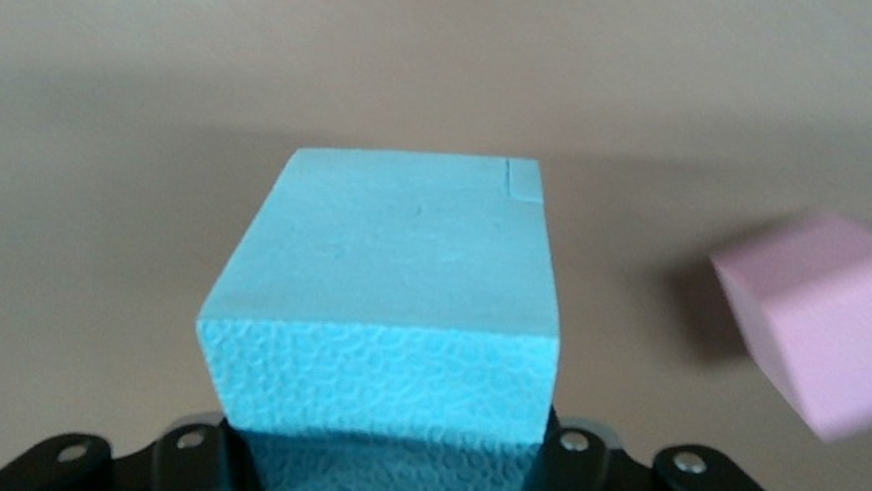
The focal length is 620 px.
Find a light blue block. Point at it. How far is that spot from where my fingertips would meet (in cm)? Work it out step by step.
Where the fingertips would meet: at (405, 402), depth ≈ 16.4 cm
Light blue block: at (377, 324), depth ≈ 9.8 cm
Forward = object depth - fingertip depth = 9.8 - 16.4 = -6.6 cm
Right of the fingertips ≈ 0.0 cm
Down from the fingertips ≈ -3.7 cm
Distance = sqrt(forward^2 + right^2 + down^2) = sqrt((-6.6)^2 + 0.0^2 + (-3.7)^2) = 7.6 cm
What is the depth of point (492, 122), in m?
0.30
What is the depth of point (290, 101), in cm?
30.2
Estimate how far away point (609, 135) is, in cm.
29.5
